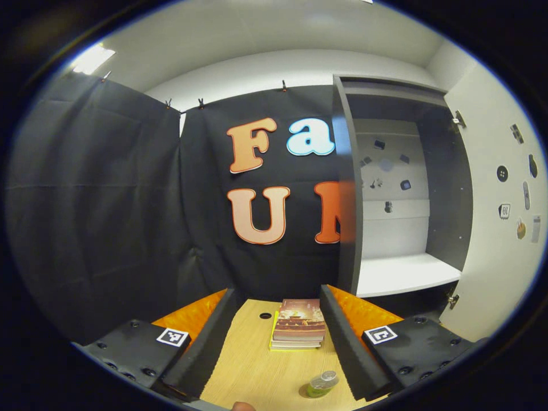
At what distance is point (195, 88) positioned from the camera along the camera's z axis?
1.44m

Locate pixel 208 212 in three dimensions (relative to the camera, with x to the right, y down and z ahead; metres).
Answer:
(-0.381, 0.042, 1.006)

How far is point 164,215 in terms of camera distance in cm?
83.8

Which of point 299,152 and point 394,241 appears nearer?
point 394,241

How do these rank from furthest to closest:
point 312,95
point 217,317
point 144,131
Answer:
point 312,95
point 144,131
point 217,317

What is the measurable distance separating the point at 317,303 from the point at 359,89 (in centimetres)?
85.5

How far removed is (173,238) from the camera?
2.874 ft

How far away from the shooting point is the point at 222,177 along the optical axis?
96.8cm

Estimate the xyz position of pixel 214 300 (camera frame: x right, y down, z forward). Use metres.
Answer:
(-0.047, 0.083, 0.118)

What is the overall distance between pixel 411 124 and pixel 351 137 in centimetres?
52.1

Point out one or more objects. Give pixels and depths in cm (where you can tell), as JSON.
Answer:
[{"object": "books", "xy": [299, 327], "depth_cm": 48.2}, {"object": "bottle", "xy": [322, 383]}, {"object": "table", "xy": [277, 366]}, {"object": "cabinet", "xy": [348, 188]}]

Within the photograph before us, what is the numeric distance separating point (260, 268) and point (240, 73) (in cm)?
185.6

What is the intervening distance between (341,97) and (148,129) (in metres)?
0.93

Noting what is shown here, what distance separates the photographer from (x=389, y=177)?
1.926 ft

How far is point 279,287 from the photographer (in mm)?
894

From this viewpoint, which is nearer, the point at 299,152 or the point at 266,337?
the point at 266,337

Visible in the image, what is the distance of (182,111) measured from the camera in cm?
103.6

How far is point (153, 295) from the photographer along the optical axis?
63.3cm
